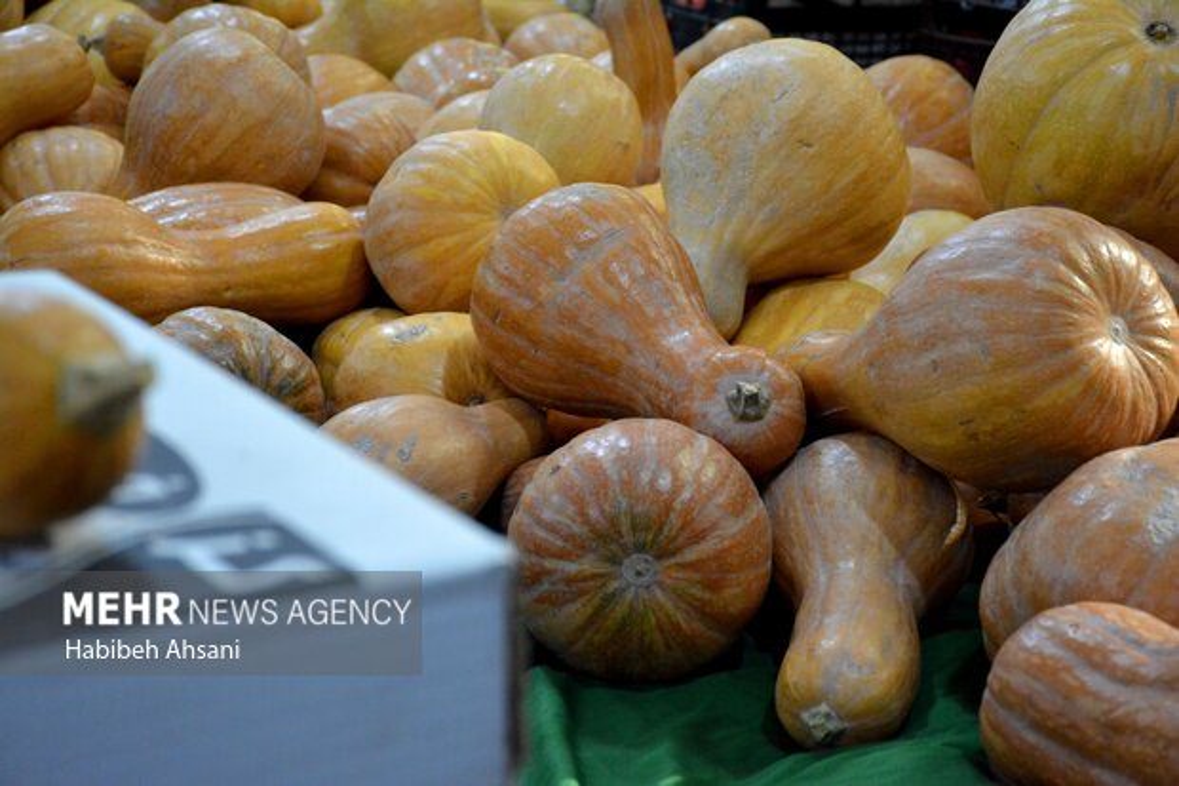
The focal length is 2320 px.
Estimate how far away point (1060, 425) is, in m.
1.652
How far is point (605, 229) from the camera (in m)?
1.806
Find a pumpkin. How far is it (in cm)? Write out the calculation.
Pixel: (624, 328)
Edges: (495, 240), (795, 446)
Apparent span = √((795 − 495)² + (446 − 240)²) = 364 px
Actual span ≈ 28.2 cm
Distance from the camera = focal length × actual span ÷ apparent span = 2320 × 28.2 ÷ 364 = 179.7 cm
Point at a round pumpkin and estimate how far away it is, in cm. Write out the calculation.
Pixel: (639, 550)
Edges: (575, 667), (704, 436)
Apparent span = √((704 − 575)² + (667 − 436)²) = 265 px
Actual span ≈ 18.7 cm
Distance from the camera = focal length × actual span ÷ apparent span = 2320 × 18.7 ÷ 265 = 163.7 cm
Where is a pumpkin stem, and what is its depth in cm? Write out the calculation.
Pixel: (101, 393)
Edges: (59, 412), (151, 372)
Apparent span = √((151 − 59)² + (412 − 372)²) = 100 px
Actual span ≈ 4.1 cm
Distance from the camera = focal length × actual span ÷ apparent span = 2320 × 4.1 ÷ 100 = 95.1 cm
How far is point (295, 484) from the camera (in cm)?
99.8
